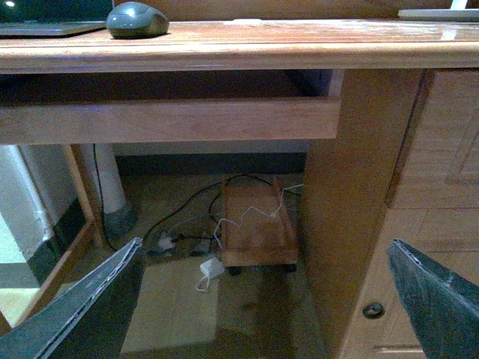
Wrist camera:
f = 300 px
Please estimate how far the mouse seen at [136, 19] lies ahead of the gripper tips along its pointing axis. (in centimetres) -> 33.3 cm
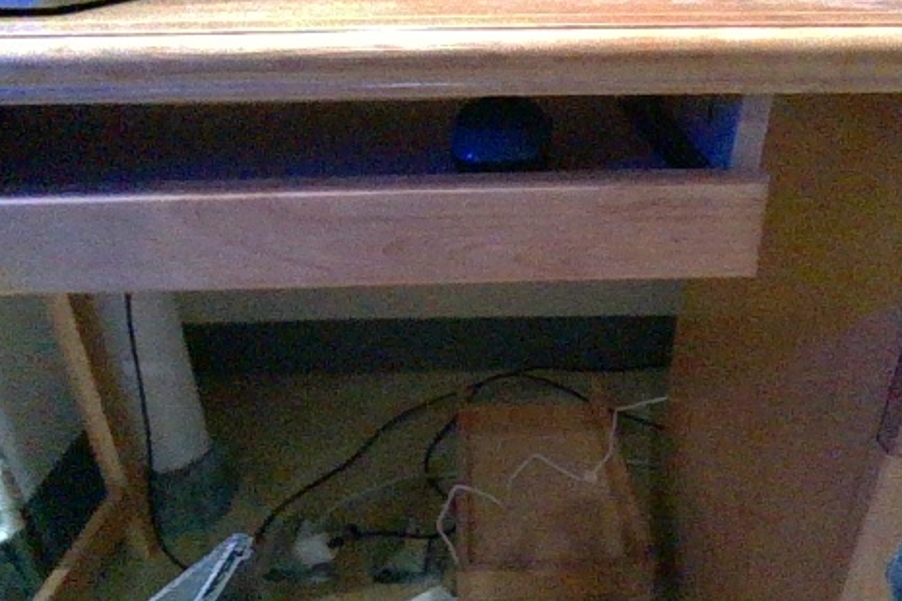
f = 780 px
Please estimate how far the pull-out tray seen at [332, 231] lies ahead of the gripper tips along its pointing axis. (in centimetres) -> 25.7 cm
